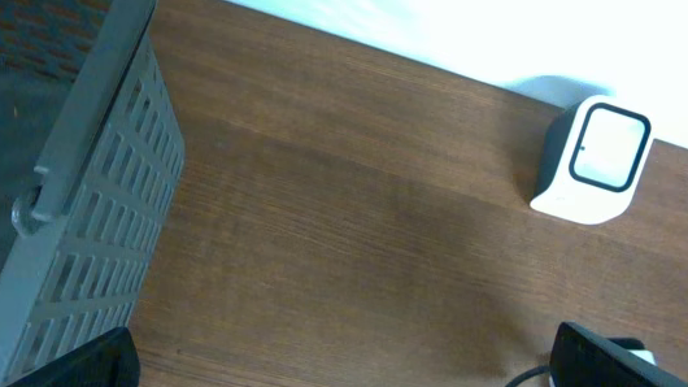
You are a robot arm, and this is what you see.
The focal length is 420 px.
Seen from the camera, which is farther off, pixel (x=20, y=231) or pixel (x=651, y=0)? Answer in a sentence.
Comparing pixel (x=20, y=231) with pixel (x=651, y=0), the object at greater depth is pixel (x=651, y=0).
Now find how far pixel (x=628, y=277) is from pixel (x=651, y=0). Answer in a sentence.
The distance separating pixel (x=651, y=0) and pixel (x=628, y=277) is roughly 31.0 cm.
Depth estimate for pixel (x=605, y=91), please. Answer in a sentence.
The range from the camera to pixel (x=605, y=91) is 47.8 cm.
please estimate depth for pixel (x=332, y=285)
Answer in a sentence.
Seen from the camera, pixel (x=332, y=285) lies at a depth of 45.7 cm.
Pixel (x=284, y=290) — depth? Answer in a sentence.
The z-distance from the camera to pixel (x=284, y=290) is 45.1 cm.
